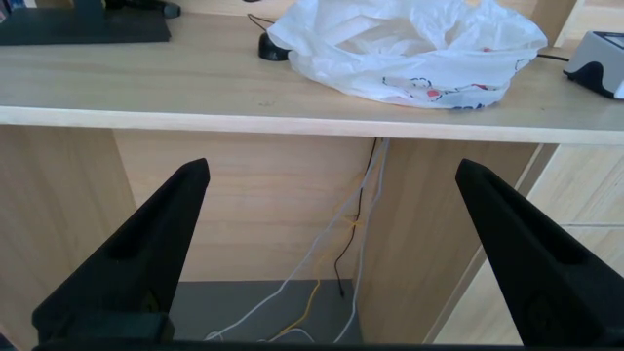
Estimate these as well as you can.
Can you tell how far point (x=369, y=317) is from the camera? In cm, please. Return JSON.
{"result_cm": 101}
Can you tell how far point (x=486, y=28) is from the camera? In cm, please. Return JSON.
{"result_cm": 42}
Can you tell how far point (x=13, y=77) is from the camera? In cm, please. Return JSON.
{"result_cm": 37}
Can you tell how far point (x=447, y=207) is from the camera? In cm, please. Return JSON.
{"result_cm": 57}
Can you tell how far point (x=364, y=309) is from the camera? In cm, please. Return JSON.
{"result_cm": 106}
